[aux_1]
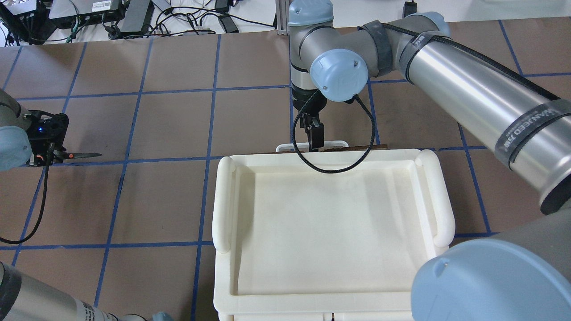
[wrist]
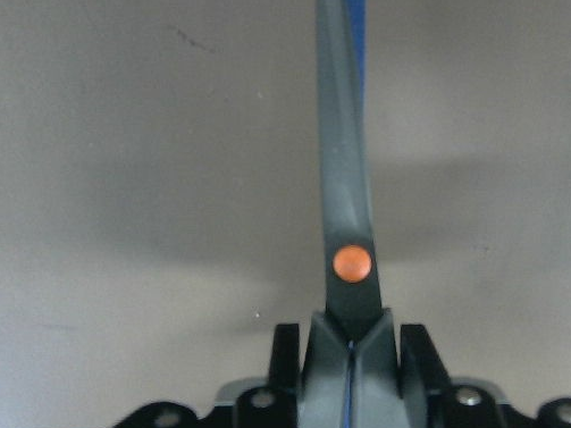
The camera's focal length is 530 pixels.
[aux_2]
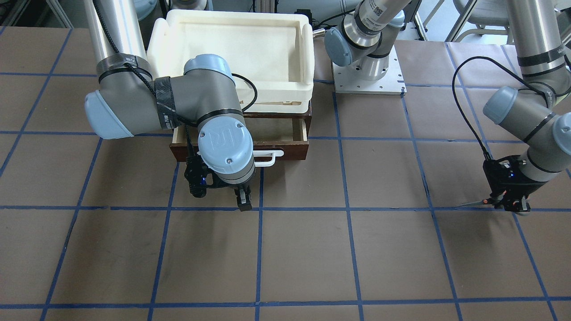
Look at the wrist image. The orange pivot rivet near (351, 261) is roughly 10 mm across.
